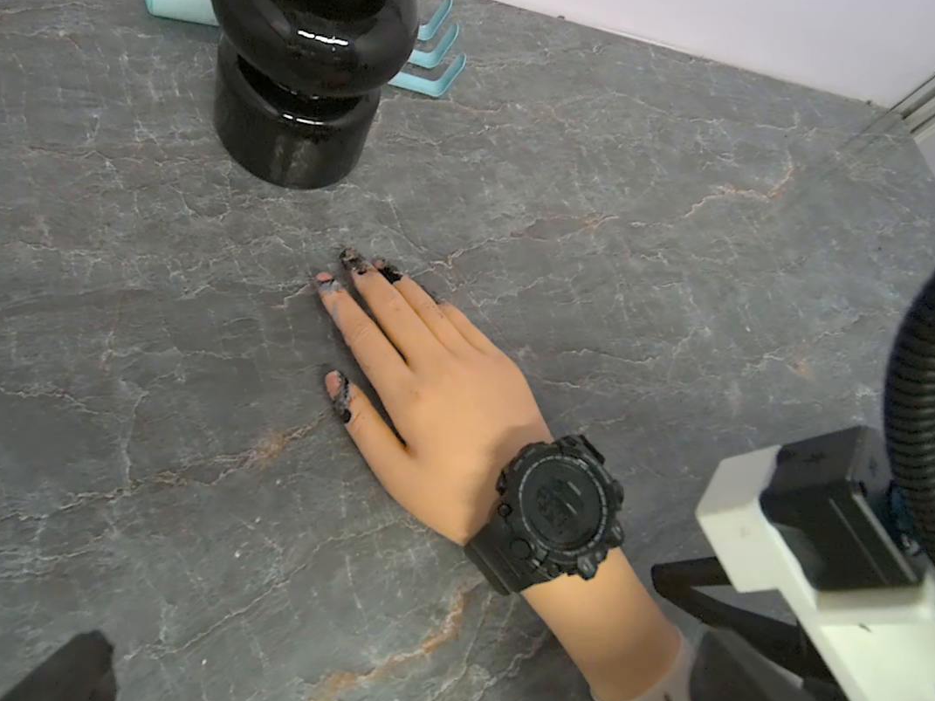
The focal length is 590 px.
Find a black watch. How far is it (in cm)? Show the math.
Position in the image: (557, 510)
Edge pixels: (489, 581), (603, 467)
Span in the image = sqrt((603 - 489)^2 + (581 - 467)^2) = 161 px
Actual span ≈ 6.8 cm
Distance = focal length * actual span / span in the image = 590 * 6.8 / 161 = 24.9 cm
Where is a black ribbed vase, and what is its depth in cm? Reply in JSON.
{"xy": [313, 26], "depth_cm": 26.5}
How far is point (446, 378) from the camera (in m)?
0.279
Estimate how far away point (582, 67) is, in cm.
49.4
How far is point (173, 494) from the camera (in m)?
0.260
